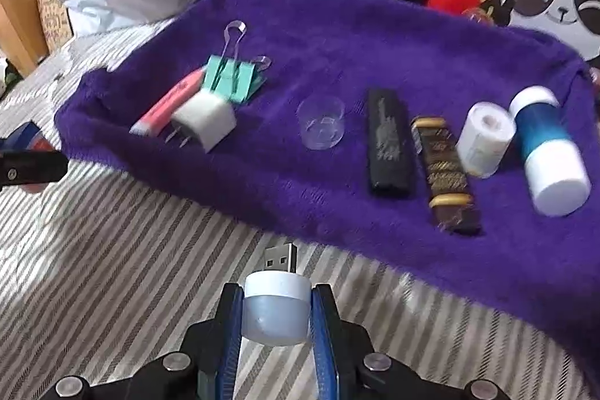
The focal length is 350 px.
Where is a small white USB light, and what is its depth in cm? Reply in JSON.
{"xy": [275, 307], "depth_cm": 10.8}
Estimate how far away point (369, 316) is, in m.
0.151
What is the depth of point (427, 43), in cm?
24.5
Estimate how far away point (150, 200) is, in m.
0.206
